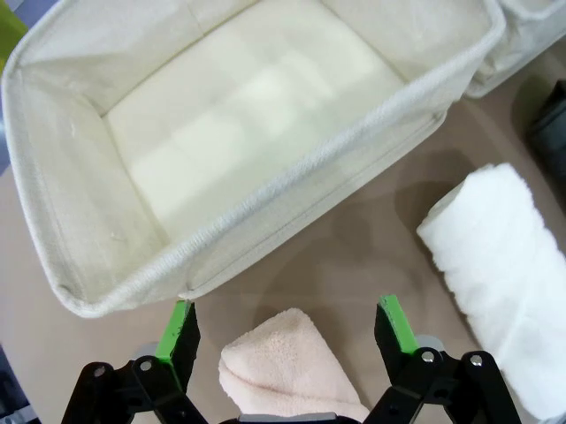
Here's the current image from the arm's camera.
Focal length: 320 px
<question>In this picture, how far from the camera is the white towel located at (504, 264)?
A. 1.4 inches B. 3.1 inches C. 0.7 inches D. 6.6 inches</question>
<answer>D</answer>
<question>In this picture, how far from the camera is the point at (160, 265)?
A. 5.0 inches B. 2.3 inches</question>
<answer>A</answer>
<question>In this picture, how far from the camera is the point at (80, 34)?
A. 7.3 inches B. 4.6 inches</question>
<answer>A</answer>
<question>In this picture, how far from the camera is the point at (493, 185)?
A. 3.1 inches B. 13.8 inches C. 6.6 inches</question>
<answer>C</answer>
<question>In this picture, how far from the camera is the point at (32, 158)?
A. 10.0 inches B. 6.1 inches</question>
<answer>B</answer>
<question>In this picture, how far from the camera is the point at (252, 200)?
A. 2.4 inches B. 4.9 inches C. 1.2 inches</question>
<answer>B</answer>
